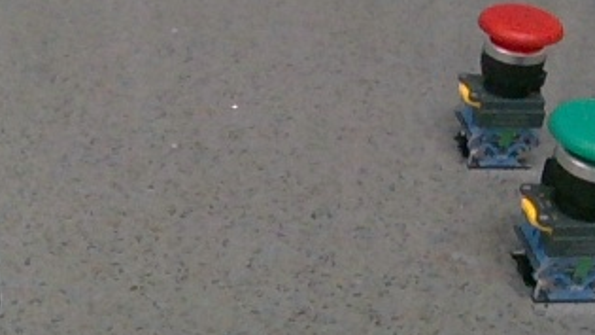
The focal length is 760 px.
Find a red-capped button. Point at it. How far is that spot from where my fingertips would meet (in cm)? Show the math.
Where the fingertips would meet: at (288, 242), depth ~ 10.2 cm
Red-capped button: at (518, 29), depth ~ 34.4 cm
Forward = object depth - fingertip depth = 34.4 - 10.2 = 24.2 cm
Right of the fingertips ~ 12.6 cm
Down from the fingertips ~ -4.6 cm
Straight-line distance = sqrt(forward**2 + right**2 + down**2) = sqrt(24.2**2 + 12.6**2 + (-4.6)**2) = 27.7 cm
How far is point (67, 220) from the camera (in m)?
0.34
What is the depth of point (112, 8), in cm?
54.9
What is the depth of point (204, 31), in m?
0.51
